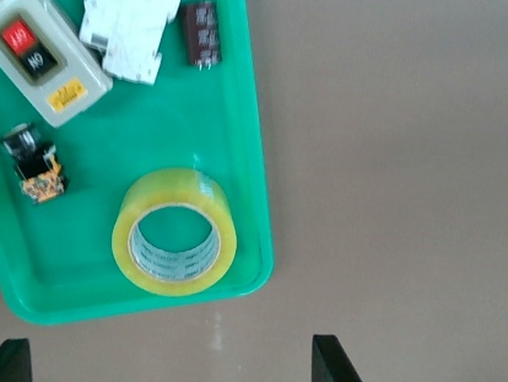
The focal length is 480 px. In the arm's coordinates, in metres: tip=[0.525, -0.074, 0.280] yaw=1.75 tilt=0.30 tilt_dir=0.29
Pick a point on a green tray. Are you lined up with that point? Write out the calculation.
Green tray: pixel (195, 120)
Where the gripper would land: (179, 114)
Gap right in the image ≈ 0.014 m
Gap up in the image ≈ -0.006 m
Image right, in the arm's axes = (cos(yaw), sin(yaw)) = (cos(1.75), sin(1.75)) = (-0.178, 0.984)
Image up, in the arm's axes = (-sin(yaw), cos(yaw)) = (-0.984, -0.178)
Move = gap right · image right + gap up · image up = 0.014 · (-0.178, 0.984) + (-0.006) · (-0.984, -0.178) = (0.003, 0.015) m
Target = tip + move = (0.525, -0.074) + (0.003, 0.015) = (0.528, -0.059) m
Distance to move = √(0.003² + 0.015²) = 0.015 m
Lined up (within 0.02 m)? 0.015 < 0.02, so yes
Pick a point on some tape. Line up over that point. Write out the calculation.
Tape: pixel (163, 272)
Where the gripper would land: (179, 114)
Gap right in the image ≈ -0.020 m
Gap up in the image ≈ -0.141 m
Image right, in the arm's axes = (cos(yaw), sin(yaw)) = (cos(1.75), sin(1.75)) = (-0.178, 0.984)
Image up, in the arm's axes = (-sin(yaw), cos(yaw)) = (-0.984, -0.178)
Move = gap right · image right + gap up · image up = -0.020 · (-0.178, 0.984) + (-0.141) · (-0.984, -0.178) = (0.142, 0.005) m
Target = tip + move = (0.525, -0.074) + (0.142, 0.005) = (0.667, -0.069) m
Distance to move = √(0.142² + 0.005²) = 0.142 m
Lined up before the move (within 0.02 m)? 0.142 ≥ 0.02, so no
